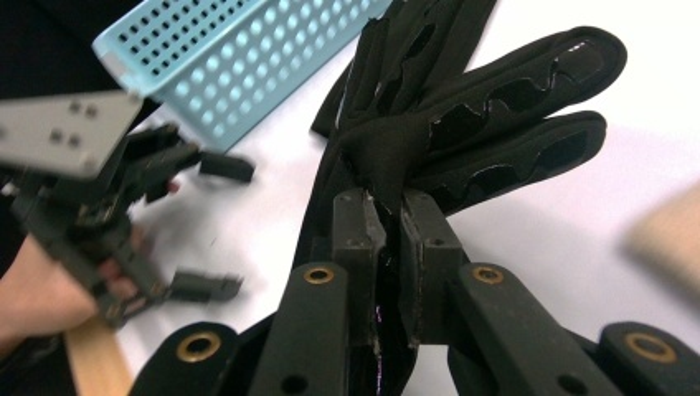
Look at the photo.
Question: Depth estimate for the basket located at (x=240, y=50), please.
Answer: 11.1 inches.

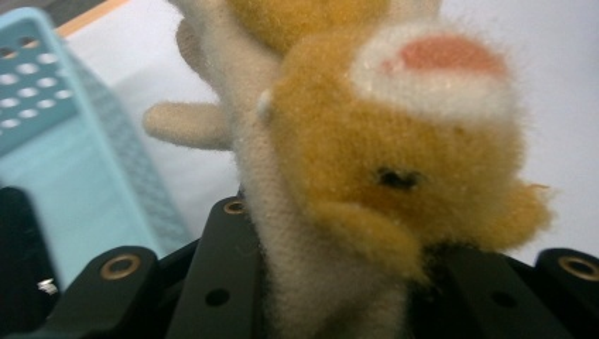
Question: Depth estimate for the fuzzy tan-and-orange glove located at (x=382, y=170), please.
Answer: 2.3 inches.

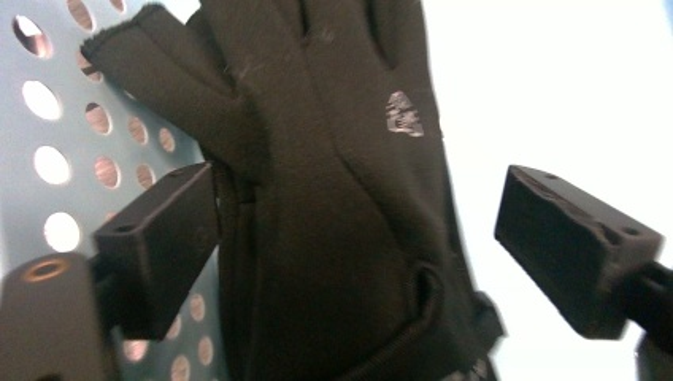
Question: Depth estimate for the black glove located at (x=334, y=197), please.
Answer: 3.5 inches.

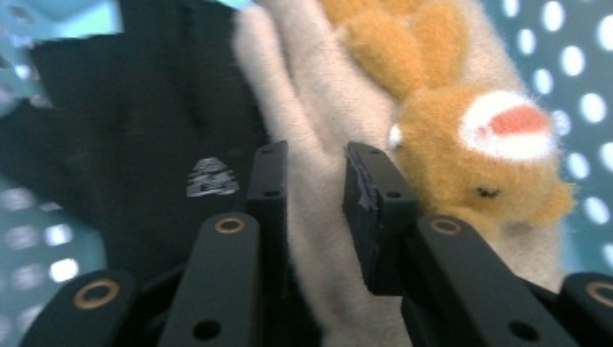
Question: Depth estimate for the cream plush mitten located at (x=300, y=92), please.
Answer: 4.6 inches.

